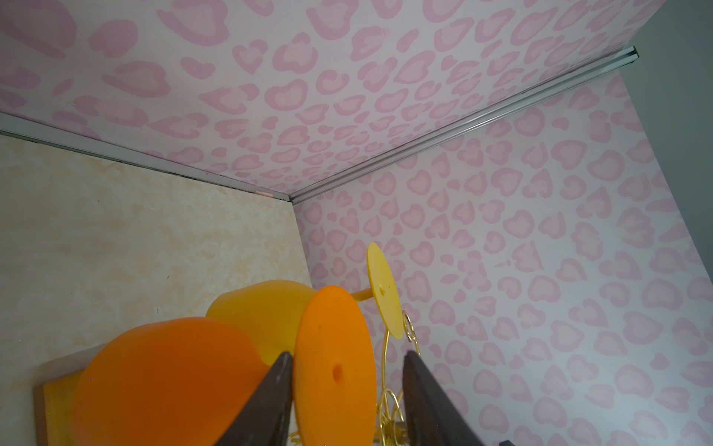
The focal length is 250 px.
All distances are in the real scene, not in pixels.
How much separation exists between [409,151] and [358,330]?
2.236 ft

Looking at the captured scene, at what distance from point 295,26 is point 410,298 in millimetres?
682

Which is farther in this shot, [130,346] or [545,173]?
[545,173]

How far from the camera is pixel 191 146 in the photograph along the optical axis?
1.491ft

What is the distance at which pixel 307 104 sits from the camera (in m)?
0.45

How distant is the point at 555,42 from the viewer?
0.51 metres

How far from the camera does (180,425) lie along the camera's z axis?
0.13 m

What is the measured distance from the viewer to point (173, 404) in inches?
5.15

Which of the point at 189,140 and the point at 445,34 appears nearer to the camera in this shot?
the point at 445,34

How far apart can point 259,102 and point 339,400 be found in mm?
419

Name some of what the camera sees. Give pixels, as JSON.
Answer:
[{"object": "yellow glass", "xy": [262, 309]}, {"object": "hanging orange wine glass", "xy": [165, 382]}]

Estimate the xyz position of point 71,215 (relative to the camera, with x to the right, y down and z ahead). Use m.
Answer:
(-0.335, -0.009, 0.303)

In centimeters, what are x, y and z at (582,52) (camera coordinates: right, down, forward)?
(53.8, -36.3, 56.9)

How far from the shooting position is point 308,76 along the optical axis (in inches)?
15.41

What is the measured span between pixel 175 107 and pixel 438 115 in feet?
1.88

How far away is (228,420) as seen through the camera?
132 mm

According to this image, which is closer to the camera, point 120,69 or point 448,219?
point 120,69

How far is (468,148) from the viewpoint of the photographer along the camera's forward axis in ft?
2.35
